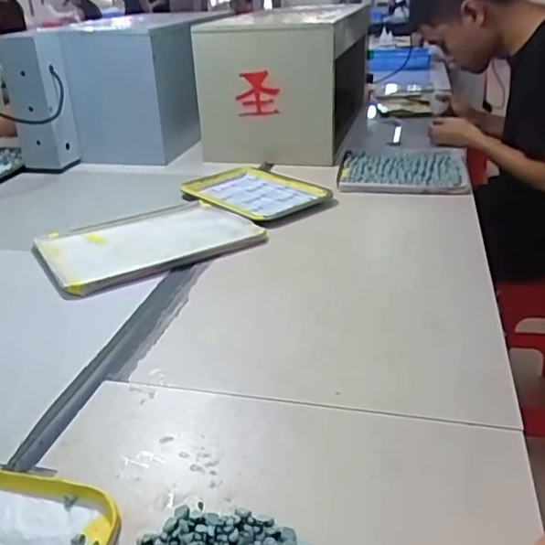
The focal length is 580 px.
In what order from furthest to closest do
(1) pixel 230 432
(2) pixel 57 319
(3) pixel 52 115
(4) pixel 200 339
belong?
(3) pixel 52 115 > (2) pixel 57 319 > (4) pixel 200 339 > (1) pixel 230 432

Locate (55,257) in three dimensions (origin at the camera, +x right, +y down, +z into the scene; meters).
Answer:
(-0.324, -0.023, 0.860)

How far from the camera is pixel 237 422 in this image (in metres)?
0.53

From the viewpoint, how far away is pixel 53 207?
1.31 m

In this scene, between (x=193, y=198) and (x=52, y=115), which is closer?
(x=193, y=198)

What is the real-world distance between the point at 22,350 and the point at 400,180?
747mm

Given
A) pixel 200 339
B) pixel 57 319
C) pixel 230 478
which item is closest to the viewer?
pixel 230 478

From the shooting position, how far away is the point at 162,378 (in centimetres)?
59.1

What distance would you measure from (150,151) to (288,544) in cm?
108.3

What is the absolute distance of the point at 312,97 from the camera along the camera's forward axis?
1211mm

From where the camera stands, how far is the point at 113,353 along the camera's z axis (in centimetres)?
62.9

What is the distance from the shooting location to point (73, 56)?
3.965 feet

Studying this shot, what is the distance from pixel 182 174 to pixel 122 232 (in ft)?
1.35

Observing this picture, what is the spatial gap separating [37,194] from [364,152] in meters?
0.74

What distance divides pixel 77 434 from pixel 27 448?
0.04 m

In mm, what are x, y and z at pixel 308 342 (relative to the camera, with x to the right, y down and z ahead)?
(41, 79, 650)

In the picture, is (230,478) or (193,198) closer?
(230,478)

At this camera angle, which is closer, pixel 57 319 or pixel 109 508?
pixel 109 508

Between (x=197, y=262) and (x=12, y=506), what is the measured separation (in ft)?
1.45

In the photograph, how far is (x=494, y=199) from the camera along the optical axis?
144.7 centimetres

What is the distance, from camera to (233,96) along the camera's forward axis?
1245 mm

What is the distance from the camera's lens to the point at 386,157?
1.26m

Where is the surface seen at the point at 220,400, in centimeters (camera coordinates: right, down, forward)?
(-5.0, 12.2, 55.3)
